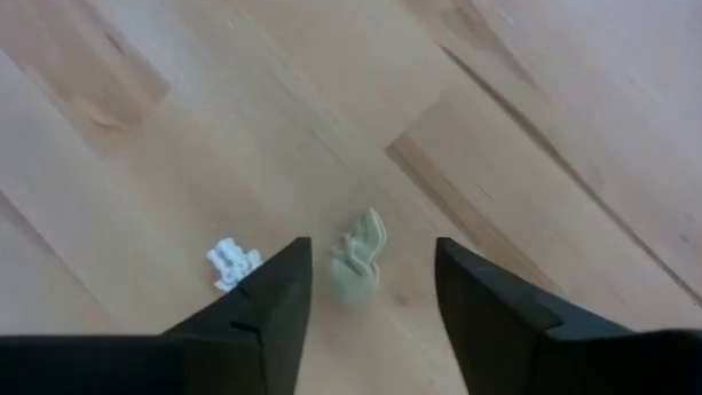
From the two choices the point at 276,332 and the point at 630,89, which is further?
the point at 630,89

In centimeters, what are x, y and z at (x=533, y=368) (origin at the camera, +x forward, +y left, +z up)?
(6.2, -3.0, -2.8)

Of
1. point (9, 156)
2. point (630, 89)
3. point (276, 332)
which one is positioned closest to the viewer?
point (276, 332)

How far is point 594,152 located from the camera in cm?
13.9

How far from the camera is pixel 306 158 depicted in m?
0.15

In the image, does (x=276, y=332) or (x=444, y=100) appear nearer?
(x=276, y=332)

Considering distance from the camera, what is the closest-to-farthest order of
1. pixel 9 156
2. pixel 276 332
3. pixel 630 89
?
pixel 276 332, pixel 630 89, pixel 9 156

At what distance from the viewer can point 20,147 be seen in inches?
6.25

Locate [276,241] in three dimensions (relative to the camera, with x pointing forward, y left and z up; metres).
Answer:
(0.150, 0.030, -0.017)

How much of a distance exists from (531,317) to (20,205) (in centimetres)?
20.0

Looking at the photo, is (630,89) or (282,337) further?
(630,89)

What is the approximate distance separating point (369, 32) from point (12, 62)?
0.16 m

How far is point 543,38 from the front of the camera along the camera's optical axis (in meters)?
0.14

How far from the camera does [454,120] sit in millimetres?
143

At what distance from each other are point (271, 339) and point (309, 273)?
0.03m

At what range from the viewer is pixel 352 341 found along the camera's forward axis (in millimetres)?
148

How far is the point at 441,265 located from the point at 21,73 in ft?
0.63

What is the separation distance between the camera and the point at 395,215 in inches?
5.74

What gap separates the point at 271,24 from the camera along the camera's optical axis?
148 mm

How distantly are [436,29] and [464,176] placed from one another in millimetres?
58

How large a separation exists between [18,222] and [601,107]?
243mm

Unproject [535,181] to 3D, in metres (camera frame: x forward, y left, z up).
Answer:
(0.141, -0.069, 0.006)

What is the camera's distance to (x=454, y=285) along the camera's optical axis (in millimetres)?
91
